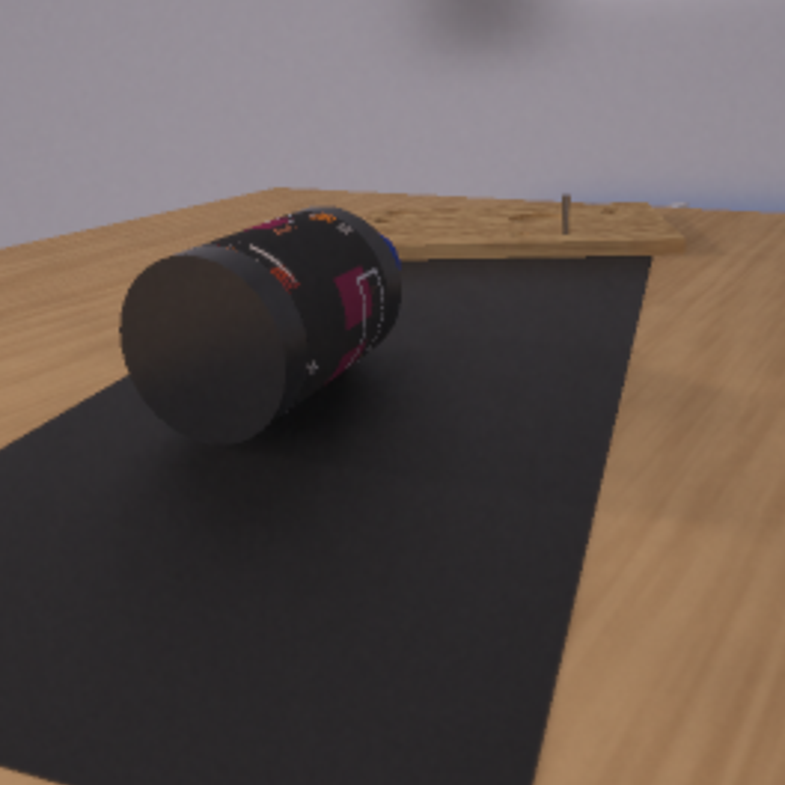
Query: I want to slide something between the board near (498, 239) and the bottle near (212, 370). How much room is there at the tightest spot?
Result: 15.0 cm
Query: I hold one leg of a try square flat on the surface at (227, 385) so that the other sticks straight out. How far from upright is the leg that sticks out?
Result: 90°
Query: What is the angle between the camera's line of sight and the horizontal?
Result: 21°
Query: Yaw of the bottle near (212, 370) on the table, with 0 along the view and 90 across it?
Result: 24°
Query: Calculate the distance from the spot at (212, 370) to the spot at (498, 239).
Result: 31.0 cm
